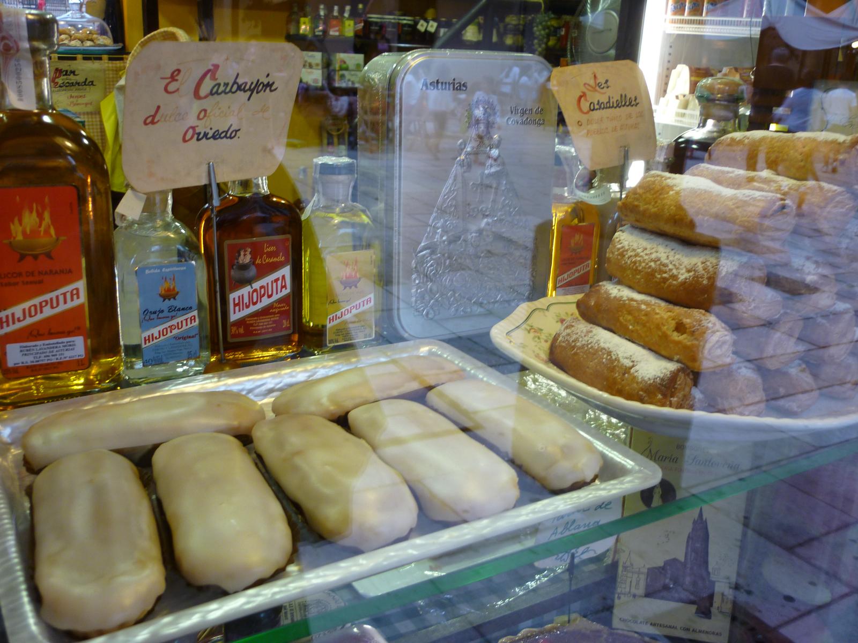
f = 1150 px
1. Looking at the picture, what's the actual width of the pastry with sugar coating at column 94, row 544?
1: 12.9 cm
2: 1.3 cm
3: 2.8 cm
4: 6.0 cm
4: 6.0 cm
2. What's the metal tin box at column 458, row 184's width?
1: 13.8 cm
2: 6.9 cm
1: 13.8 cm
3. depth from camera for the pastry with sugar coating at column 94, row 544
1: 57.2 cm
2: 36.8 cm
1: 57.2 cm
